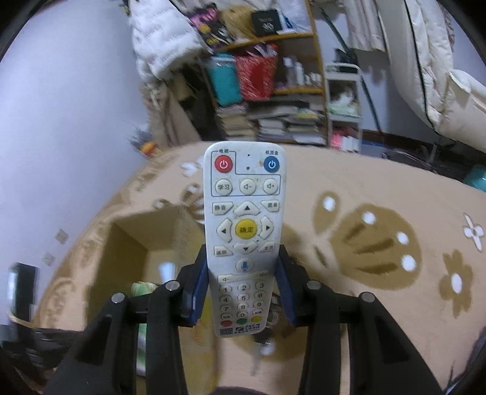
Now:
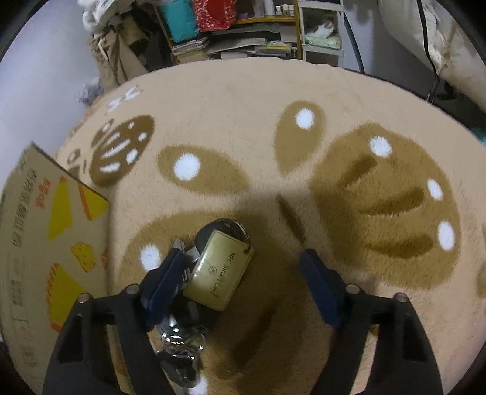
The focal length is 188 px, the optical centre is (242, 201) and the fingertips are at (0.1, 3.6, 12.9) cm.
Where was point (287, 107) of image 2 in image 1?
[319, 195]
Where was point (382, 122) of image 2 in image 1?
[374, 201]
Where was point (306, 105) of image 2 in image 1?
[330, 194]
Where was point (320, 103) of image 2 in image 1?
[338, 192]
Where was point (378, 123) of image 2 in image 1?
[370, 203]
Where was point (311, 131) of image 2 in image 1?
[331, 212]
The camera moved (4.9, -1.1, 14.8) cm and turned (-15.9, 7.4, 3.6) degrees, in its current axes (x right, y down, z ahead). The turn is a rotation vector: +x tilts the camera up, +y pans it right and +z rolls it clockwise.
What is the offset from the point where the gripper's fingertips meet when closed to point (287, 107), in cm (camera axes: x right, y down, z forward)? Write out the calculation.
Same point in image 1: (319, 195)
Lens distortion: too large to triangulate
Depth ≈ 17.1 cm
Right of the camera ≈ 4.6 cm
Down from the camera ≈ -9.7 cm
Offset = (right, down, depth) − fingertips = (4.6, -9.7, 17.1) − (0.1, 3.6, 12.9) = (4.5, -13.3, 4.2) cm
Would closing now pinch that exact spot? no
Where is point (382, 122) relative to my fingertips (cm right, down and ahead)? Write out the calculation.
Same point in image 1: (374, 201)
Lens distortion: large, but it has little effect on this depth
Corrected for the turn = (374, 201) rotated by (15.9, -7.4, -3.6) degrees = (343, 142)
Parallax in x = 343 − 382 = -39 px
Pixels from centre = 343 − 242 = 101 px
Depth = (focal length × move right − pixels from centre × move ahead) / parallax = (188 × 4.9 − 101 × 14.8) / (-39) = (921.2 − 1494.8) / (-39) = -573.6 / (-39) = 14.7 cm
Right of the camera ≈ 15.3 cm
Down from the camera ≈ -8.7 cm
Offset = (right, down, depth) − fingertips = (15.3, -8.7, 14.7) − (0.1, 3.6, 12.9) = (15.2, -12.3, 1.8) cm
Would closing now pinch that exact spot? no
